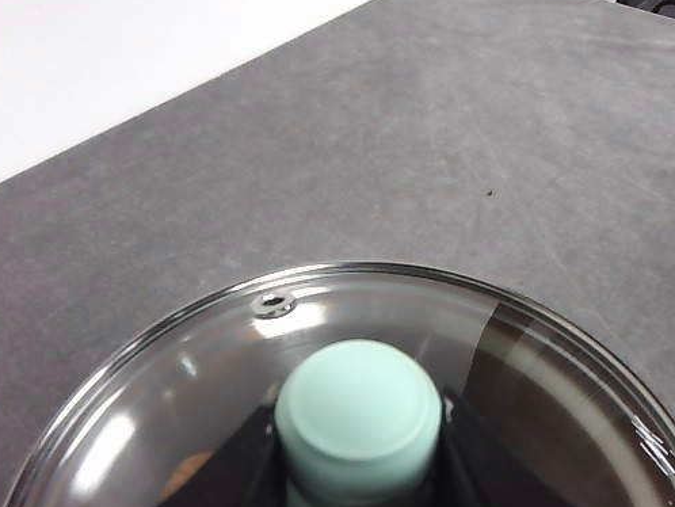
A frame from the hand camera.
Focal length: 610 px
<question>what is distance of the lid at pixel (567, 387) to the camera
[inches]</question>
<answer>6.8 in</answer>
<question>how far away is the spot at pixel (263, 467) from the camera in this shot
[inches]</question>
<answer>3.6 in</answer>
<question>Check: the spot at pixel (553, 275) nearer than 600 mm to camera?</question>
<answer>Yep</answer>
